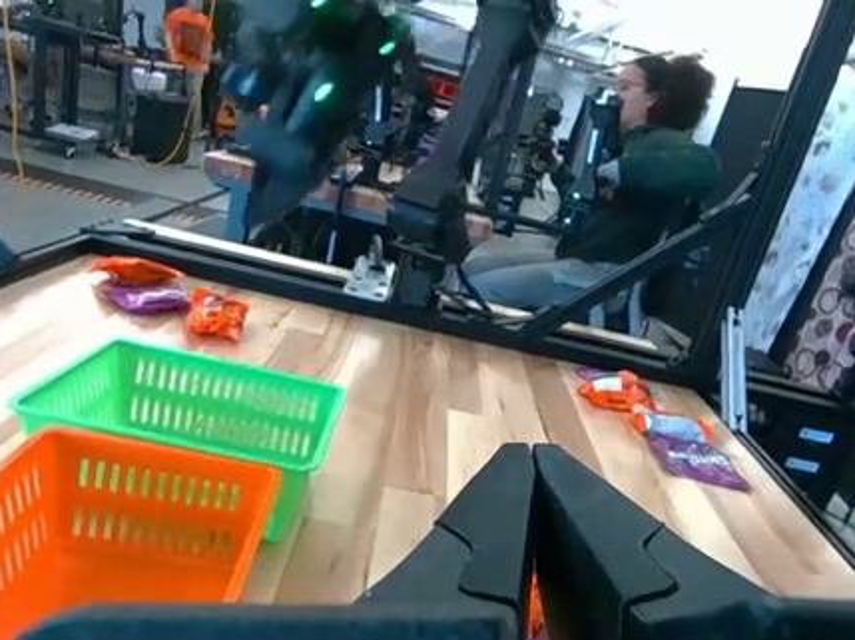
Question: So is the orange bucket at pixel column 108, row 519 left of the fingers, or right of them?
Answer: left

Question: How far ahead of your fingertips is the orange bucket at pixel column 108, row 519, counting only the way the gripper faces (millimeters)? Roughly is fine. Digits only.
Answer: 171

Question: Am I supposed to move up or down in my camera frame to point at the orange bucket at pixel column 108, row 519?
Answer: down

